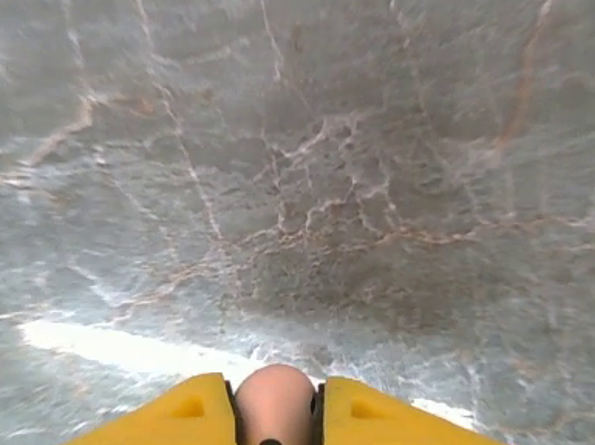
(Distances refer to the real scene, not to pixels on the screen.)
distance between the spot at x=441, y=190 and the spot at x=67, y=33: 7.6 cm.
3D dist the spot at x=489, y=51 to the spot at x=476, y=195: 2.5 cm.
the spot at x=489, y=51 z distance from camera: 10.3 cm.
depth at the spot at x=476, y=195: 11.0 cm.
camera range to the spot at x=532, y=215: 11.0 cm.
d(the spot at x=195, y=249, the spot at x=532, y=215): 6.3 cm.
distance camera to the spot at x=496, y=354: 11.7 cm.
